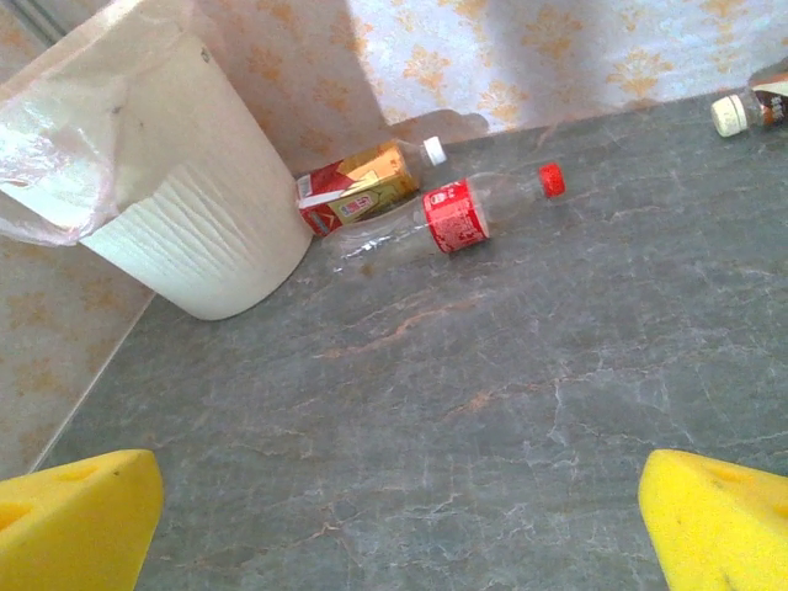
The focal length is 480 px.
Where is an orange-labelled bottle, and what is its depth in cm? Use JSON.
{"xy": [363, 185], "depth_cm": 54.7}
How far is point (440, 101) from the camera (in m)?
0.580
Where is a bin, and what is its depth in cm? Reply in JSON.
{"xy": [211, 234], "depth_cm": 50.5}
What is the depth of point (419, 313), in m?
0.460
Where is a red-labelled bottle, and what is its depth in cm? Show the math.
Location: (456, 216)
Endpoints: (433, 191), (457, 250)
Size in the image = √((457 - 433)² + (250 - 191)²) = 64 px
True size ≈ 6.1 cm
Distance from the camera = focal length × true size / size in the image = 480 × 6.1 / 64 = 45.8 cm
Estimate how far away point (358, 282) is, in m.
0.527
